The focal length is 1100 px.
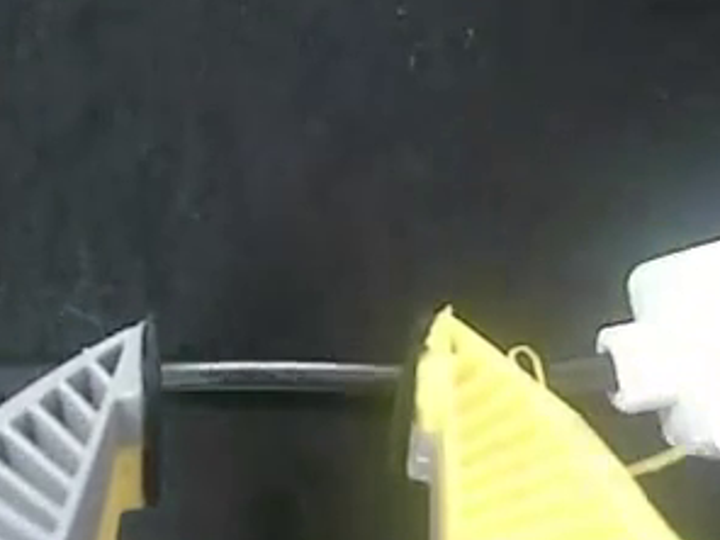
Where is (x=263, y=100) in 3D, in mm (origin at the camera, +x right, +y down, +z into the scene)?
(-14, -25, 161)

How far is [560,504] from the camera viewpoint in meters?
0.10

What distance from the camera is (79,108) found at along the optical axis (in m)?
0.16

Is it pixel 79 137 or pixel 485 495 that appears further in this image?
pixel 79 137

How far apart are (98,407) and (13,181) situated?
0.177ft

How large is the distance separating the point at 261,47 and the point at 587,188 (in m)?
0.05

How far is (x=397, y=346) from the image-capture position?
0.16 m

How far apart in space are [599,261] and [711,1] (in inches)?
1.80

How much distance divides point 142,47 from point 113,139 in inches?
0.58

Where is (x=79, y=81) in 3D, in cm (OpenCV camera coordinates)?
(-4.1, -2.7, 15.7)

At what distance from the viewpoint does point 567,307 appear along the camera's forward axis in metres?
0.16

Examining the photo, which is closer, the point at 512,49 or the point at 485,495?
the point at 485,495

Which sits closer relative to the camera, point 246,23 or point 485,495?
point 485,495

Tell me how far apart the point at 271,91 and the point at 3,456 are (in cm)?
7.6

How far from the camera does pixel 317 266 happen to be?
0.519 feet

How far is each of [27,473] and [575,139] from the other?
0.326 feet

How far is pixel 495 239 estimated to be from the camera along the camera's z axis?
16.3cm

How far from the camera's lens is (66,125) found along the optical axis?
0.509 ft

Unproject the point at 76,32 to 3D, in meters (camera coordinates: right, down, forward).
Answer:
(-0.041, -0.035, 0.158)

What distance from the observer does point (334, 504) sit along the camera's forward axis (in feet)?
0.50

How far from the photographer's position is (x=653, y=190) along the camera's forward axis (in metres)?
0.17
